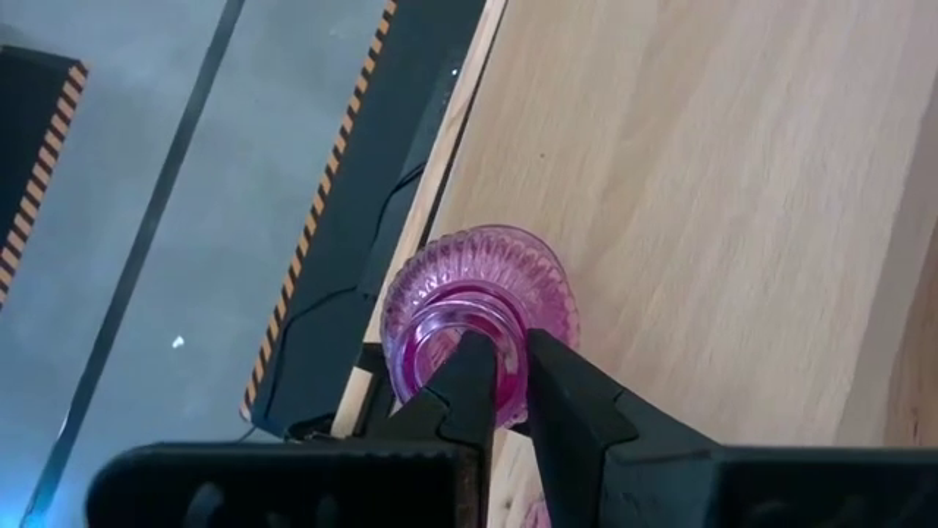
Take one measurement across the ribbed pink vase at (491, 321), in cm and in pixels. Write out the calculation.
Actual size ≈ 5.5 cm
Edge pixels: (387, 296), (576, 343)
Apparent size = √((576 - 387)² + (343 - 296)²) = 195 px
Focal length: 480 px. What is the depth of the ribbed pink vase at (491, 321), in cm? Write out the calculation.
Depth = focal length · actual size / apparent size = 480 · 5.5 / 195 = 13.5 cm
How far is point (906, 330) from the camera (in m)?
0.31
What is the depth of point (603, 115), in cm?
23.2
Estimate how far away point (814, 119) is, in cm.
20.8
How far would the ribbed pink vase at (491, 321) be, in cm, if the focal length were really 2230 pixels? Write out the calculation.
Depth = focal length · actual size / apparent size = 2230 · 5.5 / 195 = 62.9 cm
